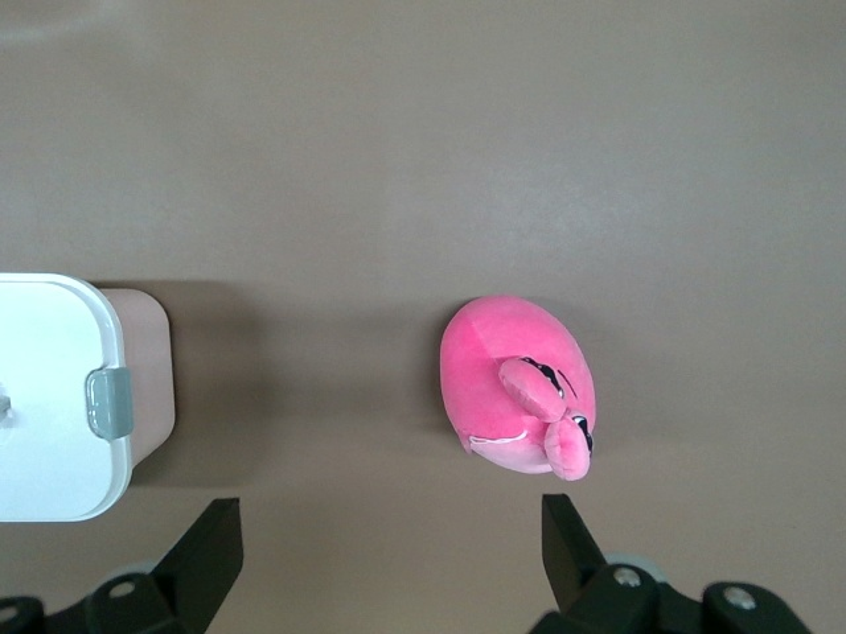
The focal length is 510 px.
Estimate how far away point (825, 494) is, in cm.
59.4
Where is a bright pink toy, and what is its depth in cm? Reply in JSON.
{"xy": [516, 375], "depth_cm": 40.8}
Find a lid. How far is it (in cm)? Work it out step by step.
Position in the image: (66, 396)
Edges: (66, 276), (66, 519)
Span in pixels = 519 - 276 = 243 px
True span ≈ 23.0 cm
Depth = focal length * true span / span in pixels = 510 * 23.0 / 243 = 48.3 cm
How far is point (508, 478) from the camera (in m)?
0.615
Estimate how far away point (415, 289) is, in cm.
59.4
